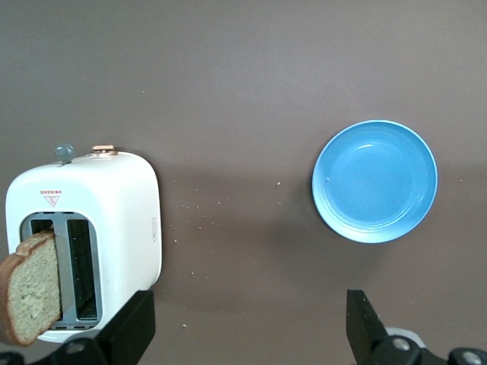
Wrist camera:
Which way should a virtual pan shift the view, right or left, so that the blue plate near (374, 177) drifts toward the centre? Right.
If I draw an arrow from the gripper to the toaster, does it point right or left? Left.
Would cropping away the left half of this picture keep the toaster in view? No.
